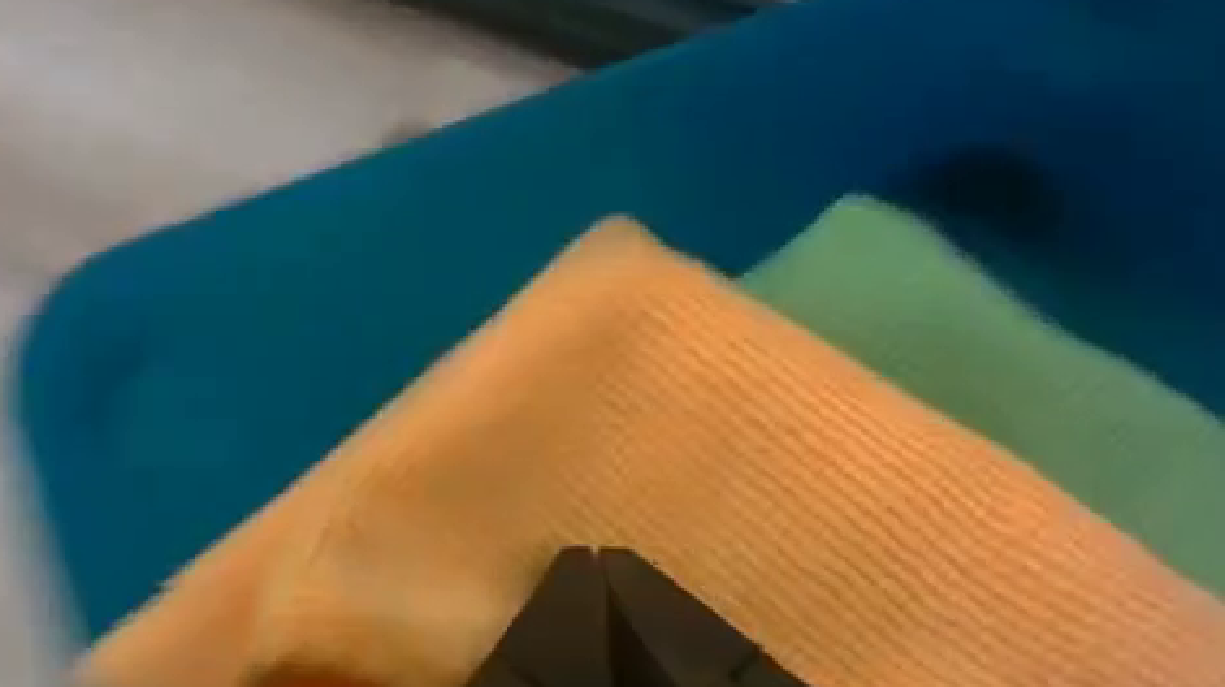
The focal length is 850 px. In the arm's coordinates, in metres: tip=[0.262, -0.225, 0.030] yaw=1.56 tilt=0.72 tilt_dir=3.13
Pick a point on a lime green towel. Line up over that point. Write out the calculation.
Lime green towel: pixel (1028, 407)
Spot straight below the gripper: (568, 627)
Error right in the image ≈ 0.062 m
Error up in the image ≈ 0.024 m
Image right, in the arm's axes = (cos(yaw), sin(yaw)) = (cos(1.56), sin(1.56)) = (0.011, 1.000)
Image up, in the arm's axes = (-sin(yaw), cos(yaw)) = (-1.000, 0.011)
Move = error right × image right + error up × image up = 0.062 × (0.011, 1.000) + 0.024 × (-1.000, 0.011) = (-0.023, 0.062) m
Target = tip + move = (0.262, -0.225) + (-0.023, 0.062) = (0.239, -0.163) m
Length of the move = √((-0.023)² + 0.062²) = 0.066 m
Lined up before the move (within 0.02 m)? 0.066 ≥ 0.02, so no
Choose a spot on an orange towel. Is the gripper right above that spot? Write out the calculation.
Orange towel: pixel (719, 482)
Spot straight below the gripper: (568, 627)
Error right in the image ≈ 0.014 m
Error up in the image ≈ 0.009 m
Image right, in the arm's axes = (cos(yaw), sin(yaw)) = (cos(1.56), sin(1.56)) = (0.011, 1.000)
Image up, in the arm's axes = (-sin(yaw), cos(yaw)) = (-1.000, 0.011)
Move = error right × image right + error up × image up = 0.014 × (0.011, 1.000) + 0.009 × (-1.000, 0.011) = (-0.009, 0.014) m
Target = tip + move = (0.262, -0.225) + (-0.009, 0.014) = (0.253, -0.211) m
Length of the move = √((-0.009)² + 0.014²) = 0.017 m
Lined up (within 0.02 m)? 0.017 < 0.02, so yes
